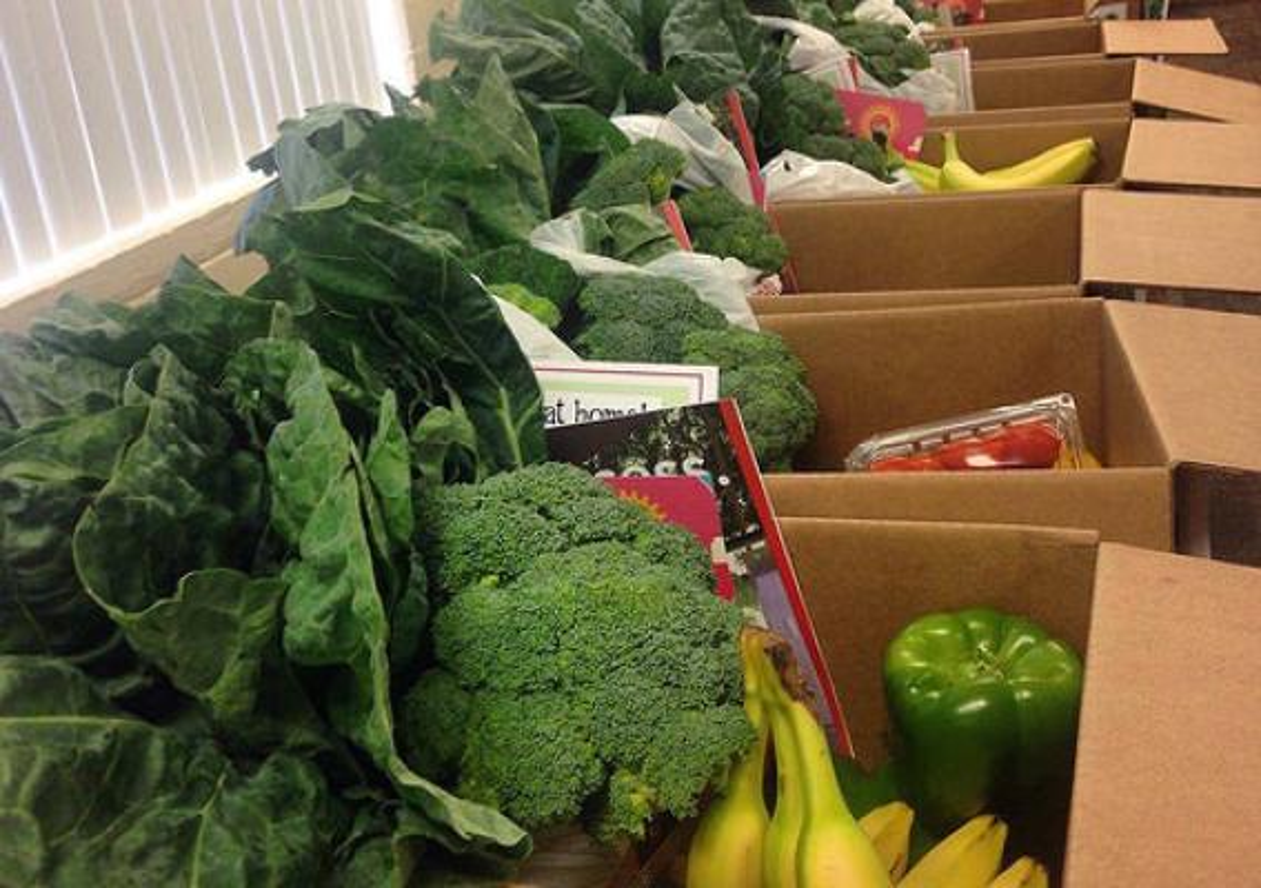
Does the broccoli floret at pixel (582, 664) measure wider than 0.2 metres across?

no

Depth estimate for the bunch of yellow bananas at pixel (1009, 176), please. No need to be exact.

approximately 1.54 metres

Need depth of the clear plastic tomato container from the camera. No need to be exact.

approximately 1.10 metres

